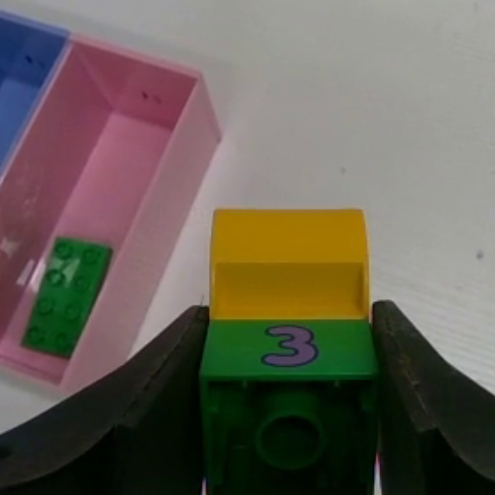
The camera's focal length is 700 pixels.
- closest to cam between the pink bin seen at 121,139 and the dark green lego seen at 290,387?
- That would be the dark green lego.
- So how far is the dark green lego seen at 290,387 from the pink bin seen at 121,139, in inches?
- Around 13.0 inches, point to point.
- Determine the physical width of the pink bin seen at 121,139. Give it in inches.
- Maybe 3.6 inches.
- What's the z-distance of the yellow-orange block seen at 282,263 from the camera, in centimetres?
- It's 13.9 centimetres away.
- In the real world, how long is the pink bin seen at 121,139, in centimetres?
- Maybe 17.9 centimetres.
